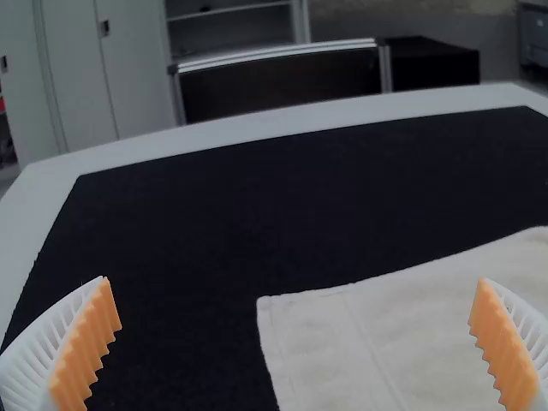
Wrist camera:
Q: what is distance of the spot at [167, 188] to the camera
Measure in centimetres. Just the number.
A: 71.5
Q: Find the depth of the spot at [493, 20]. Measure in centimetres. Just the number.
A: 417.9
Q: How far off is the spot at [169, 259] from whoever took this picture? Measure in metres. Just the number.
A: 0.527
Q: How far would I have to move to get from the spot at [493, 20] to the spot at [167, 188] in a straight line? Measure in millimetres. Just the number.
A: 4592
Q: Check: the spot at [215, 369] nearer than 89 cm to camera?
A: yes
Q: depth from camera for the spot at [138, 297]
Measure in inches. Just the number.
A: 18.3
